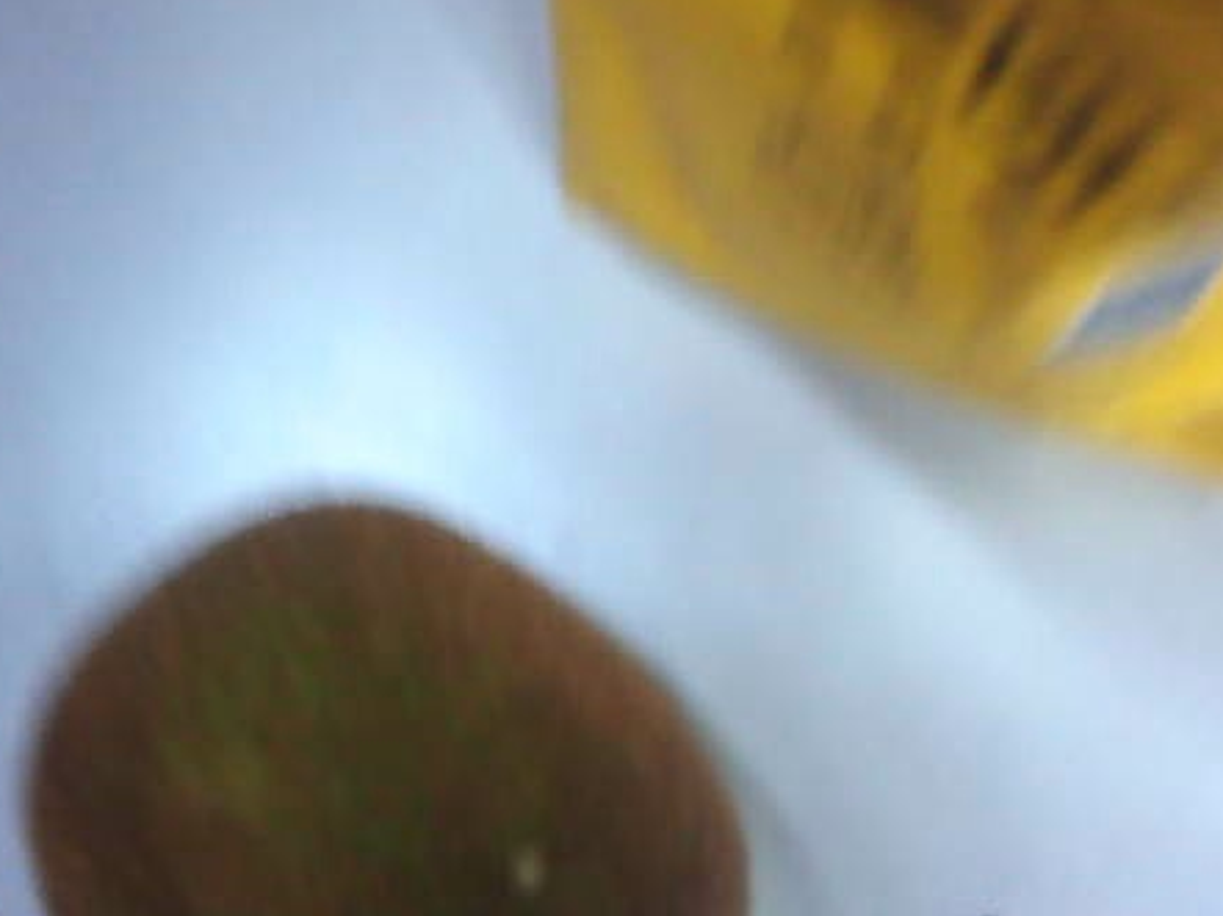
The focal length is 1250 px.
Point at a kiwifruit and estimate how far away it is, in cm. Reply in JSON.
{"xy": [377, 834], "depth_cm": 10.8}
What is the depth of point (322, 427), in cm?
16.0
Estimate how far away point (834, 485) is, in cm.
15.7
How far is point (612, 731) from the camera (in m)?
0.121
